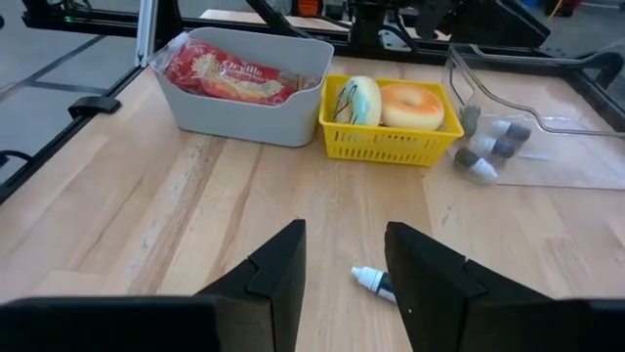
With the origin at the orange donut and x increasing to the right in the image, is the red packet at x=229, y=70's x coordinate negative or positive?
Negative.

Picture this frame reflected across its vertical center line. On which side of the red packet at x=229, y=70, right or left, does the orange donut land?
Left.

